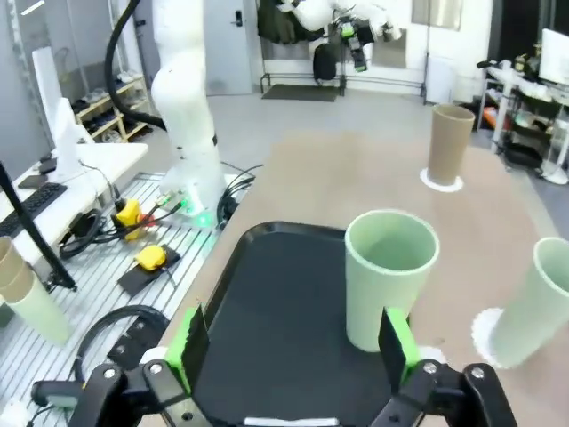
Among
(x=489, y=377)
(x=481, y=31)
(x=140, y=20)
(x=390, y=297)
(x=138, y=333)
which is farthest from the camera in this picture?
(x=140, y=20)

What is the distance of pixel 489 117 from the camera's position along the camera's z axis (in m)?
2.494

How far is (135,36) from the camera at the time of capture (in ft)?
12.388

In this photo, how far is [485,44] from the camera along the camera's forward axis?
2913 mm

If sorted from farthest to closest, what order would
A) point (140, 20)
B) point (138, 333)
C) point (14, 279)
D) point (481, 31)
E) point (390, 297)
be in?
point (140, 20)
point (481, 31)
point (138, 333)
point (14, 279)
point (390, 297)

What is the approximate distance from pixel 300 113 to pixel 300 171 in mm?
2750

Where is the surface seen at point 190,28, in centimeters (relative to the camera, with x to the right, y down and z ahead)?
(-19.2, -39.3, 53.9)

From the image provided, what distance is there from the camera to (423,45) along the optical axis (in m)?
3.169

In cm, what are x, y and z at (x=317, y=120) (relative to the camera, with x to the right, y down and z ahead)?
(31.1, -103.6, 307.3)

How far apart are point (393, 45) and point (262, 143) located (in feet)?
6.986

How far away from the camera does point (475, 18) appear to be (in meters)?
2.746

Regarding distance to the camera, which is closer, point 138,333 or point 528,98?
point 138,333

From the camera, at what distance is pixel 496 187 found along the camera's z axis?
1.998ft

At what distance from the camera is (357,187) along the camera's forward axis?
2.065 ft

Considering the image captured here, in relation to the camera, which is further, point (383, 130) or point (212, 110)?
point (212, 110)

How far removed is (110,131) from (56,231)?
2550mm

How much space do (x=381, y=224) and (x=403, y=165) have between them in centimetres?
42.4

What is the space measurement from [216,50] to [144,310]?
12.532ft

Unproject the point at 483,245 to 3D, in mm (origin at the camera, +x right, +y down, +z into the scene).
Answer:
(337, 36, 479)

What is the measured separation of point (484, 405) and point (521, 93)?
2.823m

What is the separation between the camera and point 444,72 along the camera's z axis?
122.55 inches

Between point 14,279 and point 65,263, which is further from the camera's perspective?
point 65,263

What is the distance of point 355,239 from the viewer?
12.21 inches
